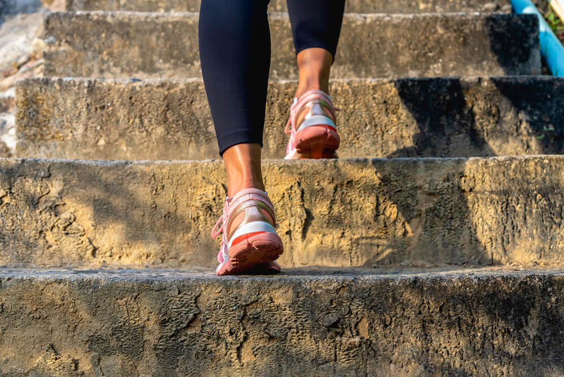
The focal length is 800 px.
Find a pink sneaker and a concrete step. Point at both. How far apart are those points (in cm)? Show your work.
Pink sneaker: pixel (247, 233), depth ≈ 103.4 cm
Concrete step: pixel (352, 59), depth ≈ 178.8 cm
Gap across the image ≈ 40.0 cm
Depth gap = 178.8 - 103.4 = 75.4 cm
Straight-line distance = √(gap across the image² + depth gap²) = √(40.0² + 75.4²) = 85.4 cm
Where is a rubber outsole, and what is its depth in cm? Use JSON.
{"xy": [252, 253], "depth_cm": 103.3}
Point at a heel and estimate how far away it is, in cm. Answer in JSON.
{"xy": [317, 142], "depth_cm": 127.1}
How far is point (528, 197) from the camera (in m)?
1.24
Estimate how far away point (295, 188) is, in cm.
126.9
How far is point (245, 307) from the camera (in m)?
0.99
